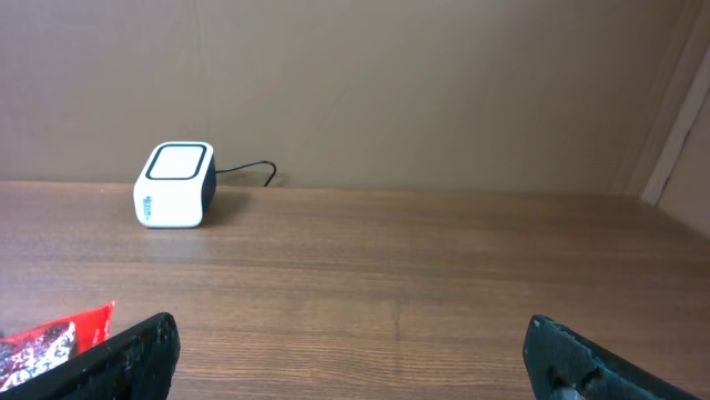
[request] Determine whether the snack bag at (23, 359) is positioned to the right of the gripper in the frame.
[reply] No.
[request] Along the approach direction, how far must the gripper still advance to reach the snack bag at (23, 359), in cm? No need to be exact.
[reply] 11
